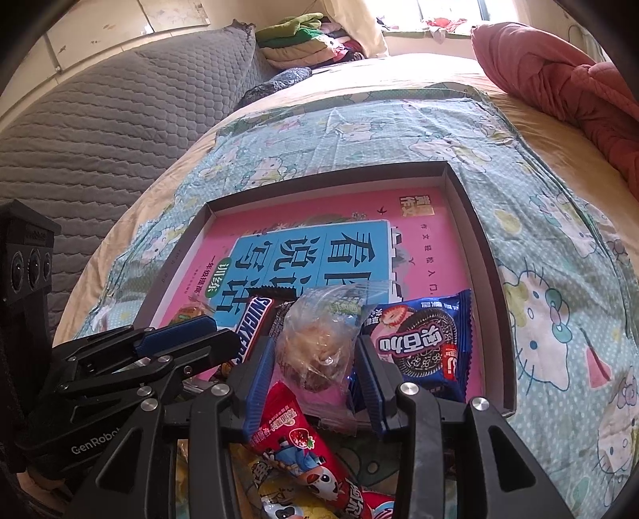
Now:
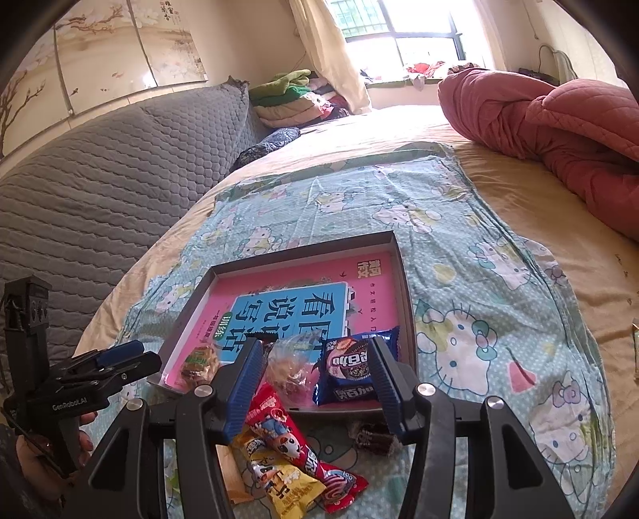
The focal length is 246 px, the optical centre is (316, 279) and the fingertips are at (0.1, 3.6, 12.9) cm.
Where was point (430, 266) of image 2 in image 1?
[491, 211]
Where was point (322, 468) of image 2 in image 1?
[368, 506]
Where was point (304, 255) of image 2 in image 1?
[327, 185]
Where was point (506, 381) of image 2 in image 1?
[585, 373]
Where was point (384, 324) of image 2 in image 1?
[448, 281]
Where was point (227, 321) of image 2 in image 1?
[224, 270]
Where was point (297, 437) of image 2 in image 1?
[335, 469]
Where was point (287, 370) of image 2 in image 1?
[315, 347]
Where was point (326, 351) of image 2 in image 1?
[366, 326]
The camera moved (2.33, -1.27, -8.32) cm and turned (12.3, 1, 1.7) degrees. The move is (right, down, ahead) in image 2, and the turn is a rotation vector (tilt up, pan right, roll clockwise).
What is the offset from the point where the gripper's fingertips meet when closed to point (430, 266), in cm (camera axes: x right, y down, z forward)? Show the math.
Same point in image 1: (491, 211)
Lens distortion: too large to triangulate
Estimated depth ~ 28.6 cm
Right of the camera ~ 14.3 cm
Down from the camera ~ -1.7 cm
From the fingertips = (right, down, depth) - fingertips = (14.3, -1.7, 28.6) - (0.1, 3.6, 12.9) = (14.2, -5.3, 15.7) cm
Between the fingers? no
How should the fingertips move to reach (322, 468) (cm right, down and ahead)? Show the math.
Same point in image 1: (368, 506)
Lens distortion: too large to triangulate
Estimated depth ~ 13.5 cm
Right of the camera ~ 0.4 cm
Down from the camera ~ 13.2 cm
From the fingertips = (right, down, depth) - fingertips = (0.4, 13.2, 13.5) - (0.1, 3.6, 12.9) = (0.3, 9.6, 0.6) cm
Between the fingers? no
